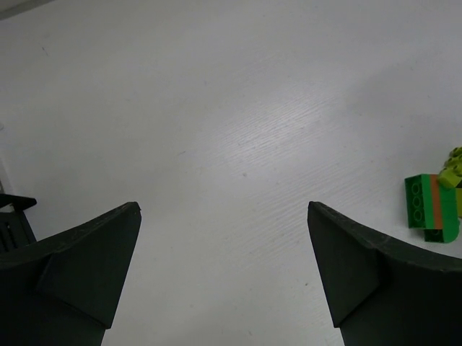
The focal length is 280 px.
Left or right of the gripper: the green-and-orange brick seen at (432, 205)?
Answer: Right for the green-and-orange brick seen at (432, 205).
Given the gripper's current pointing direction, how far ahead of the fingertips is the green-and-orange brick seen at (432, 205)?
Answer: 9.4 cm ahead.
